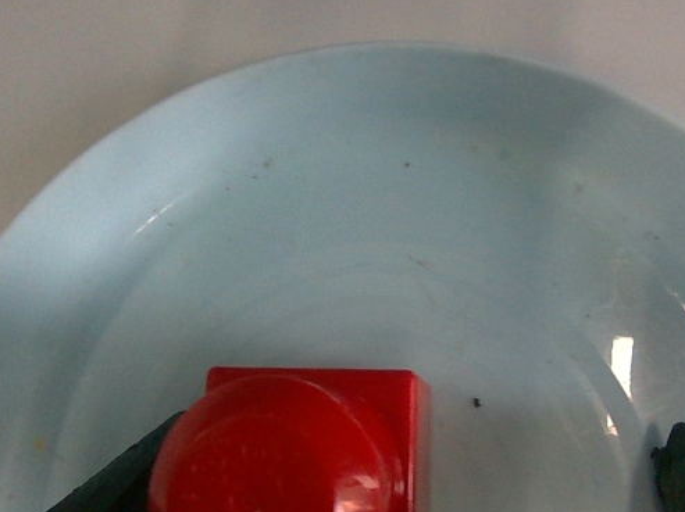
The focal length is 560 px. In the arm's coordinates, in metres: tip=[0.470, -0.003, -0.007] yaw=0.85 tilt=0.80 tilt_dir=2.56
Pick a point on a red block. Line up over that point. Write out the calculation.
Red block: pixel (304, 484)
Going straight down, the gripper lands at: (424, 434)
Offset right in the picture ~ -0.012 m
Offset up in the picture ~ -0.008 m
Picture right, in the arm's axes = (cos(yaw), sin(yaw)) = (cos(0.85), sin(0.85)) = (0.660, 0.751)
Picture up, in the arm's axes = (-sin(yaw), cos(yaw)) = (-0.751, 0.660)
Move = offset right * picture right + offset up * picture up = -0.012 * (0.660, 0.751) + (-0.008) * (-0.751, 0.660) = (-0.002, -0.014) m
Target = tip + move = (0.470, -0.003) + (-0.002, -0.014) = (0.468, -0.017) m
Distance to move = sqrt((-0.002)**2 + (-0.014)**2) = 0.014 m
Lined up before moving (within 0.02 m)? 0.014 < 0.02, so yes
